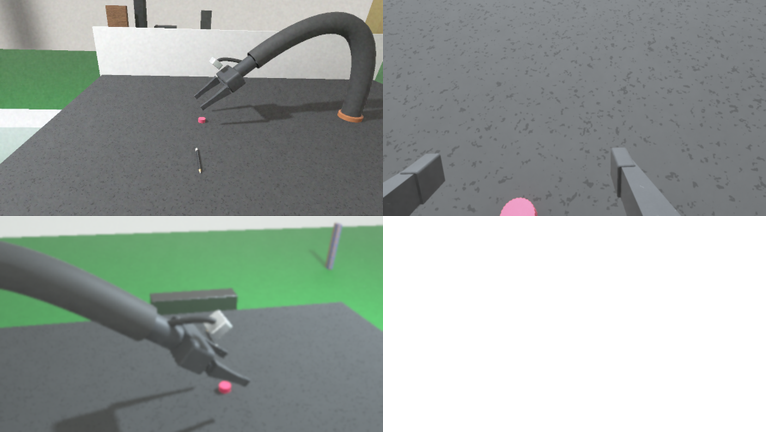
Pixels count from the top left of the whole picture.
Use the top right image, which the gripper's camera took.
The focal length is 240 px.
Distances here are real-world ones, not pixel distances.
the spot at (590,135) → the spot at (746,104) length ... 6.9 inches.
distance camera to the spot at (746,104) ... 10.2 inches.
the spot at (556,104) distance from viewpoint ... 10.7 inches.
